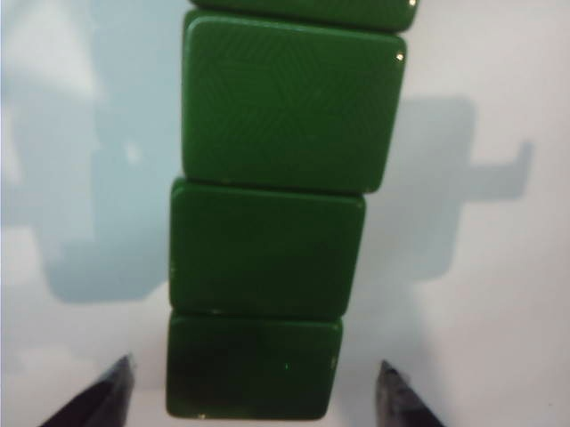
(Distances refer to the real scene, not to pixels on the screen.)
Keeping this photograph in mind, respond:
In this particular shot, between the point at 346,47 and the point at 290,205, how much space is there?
34mm

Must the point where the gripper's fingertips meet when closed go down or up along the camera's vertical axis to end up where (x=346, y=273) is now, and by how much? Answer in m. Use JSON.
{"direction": "up", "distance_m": 0.024}

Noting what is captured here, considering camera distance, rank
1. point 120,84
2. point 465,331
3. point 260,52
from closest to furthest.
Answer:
point 260,52, point 120,84, point 465,331

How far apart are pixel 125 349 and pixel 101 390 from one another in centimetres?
7.4

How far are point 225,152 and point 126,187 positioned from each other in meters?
0.061

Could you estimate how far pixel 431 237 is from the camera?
0.146 m

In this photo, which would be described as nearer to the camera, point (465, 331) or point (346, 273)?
point (346, 273)

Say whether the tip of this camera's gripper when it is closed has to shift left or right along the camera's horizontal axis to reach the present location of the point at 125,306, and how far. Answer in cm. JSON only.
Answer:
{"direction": "left", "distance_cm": 5.0}

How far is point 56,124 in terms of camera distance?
0.120m

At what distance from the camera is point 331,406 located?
0.171 meters

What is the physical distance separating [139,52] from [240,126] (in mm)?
55

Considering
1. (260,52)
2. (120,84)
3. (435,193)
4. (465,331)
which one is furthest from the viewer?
(465,331)

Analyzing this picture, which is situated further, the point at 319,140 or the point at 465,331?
the point at 465,331

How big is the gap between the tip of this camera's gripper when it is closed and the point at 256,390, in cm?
1.5

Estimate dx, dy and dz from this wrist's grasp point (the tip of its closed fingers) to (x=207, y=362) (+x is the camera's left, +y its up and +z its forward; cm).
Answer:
(1.2, 0.1, 0.7)

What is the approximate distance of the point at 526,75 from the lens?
0.127m

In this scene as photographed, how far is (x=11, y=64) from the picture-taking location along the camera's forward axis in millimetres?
113

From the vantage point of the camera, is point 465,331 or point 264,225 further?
point 465,331

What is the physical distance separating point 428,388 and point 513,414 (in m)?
0.047

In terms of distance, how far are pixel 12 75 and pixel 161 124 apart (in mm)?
42

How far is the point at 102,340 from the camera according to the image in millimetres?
149

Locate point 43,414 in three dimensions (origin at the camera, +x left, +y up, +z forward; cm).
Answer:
(9.8, -7.9, 15.9)

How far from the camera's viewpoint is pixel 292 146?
0.083 meters

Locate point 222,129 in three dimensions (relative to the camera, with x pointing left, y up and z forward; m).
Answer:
(0.014, 0.017, 0.081)

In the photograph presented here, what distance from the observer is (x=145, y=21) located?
11.3 centimetres

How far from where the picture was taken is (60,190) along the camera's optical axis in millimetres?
127

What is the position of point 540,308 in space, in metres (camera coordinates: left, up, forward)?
(-0.099, -0.037, 0.162)
